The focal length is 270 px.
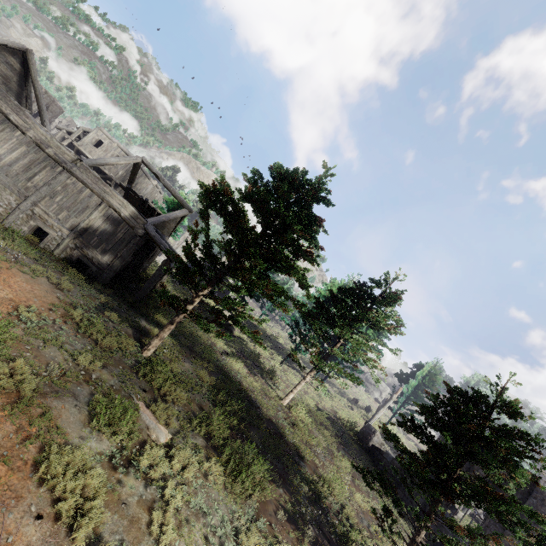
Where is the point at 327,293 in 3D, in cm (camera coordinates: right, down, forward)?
(543, 209, 2736)

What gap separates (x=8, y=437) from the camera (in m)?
4.87

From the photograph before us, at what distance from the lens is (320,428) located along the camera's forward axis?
59.0 feet

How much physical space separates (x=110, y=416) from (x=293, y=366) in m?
26.4

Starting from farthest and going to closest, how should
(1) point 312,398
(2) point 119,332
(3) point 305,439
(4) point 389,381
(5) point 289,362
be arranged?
(4) point 389,381 > (5) point 289,362 > (1) point 312,398 > (3) point 305,439 > (2) point 119,332

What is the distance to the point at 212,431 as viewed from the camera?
9.43 m

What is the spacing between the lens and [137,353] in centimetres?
1061

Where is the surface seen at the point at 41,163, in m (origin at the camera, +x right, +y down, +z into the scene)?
(-11.72, -5.55, 13.81)

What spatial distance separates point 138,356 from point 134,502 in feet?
18.5

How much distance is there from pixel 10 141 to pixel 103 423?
15153mm

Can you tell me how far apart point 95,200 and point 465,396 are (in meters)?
18.4

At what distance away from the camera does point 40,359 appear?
703 cm

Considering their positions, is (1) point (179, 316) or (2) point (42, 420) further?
(1) point (179, 316)

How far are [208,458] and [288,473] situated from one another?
4.27m

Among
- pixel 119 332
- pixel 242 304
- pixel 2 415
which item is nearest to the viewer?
pixel 2 415

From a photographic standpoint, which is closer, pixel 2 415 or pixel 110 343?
pixel 2 415

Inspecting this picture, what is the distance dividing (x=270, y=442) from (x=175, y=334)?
7198mm

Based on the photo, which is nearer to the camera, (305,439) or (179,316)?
(179,316)

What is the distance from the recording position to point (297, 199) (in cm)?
1185

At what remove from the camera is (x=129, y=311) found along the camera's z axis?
43.5ft

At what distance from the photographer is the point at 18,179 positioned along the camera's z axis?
13508mm

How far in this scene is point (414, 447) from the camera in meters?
36.6

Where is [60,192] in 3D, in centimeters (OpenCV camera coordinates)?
(-1089, -413, 1397)
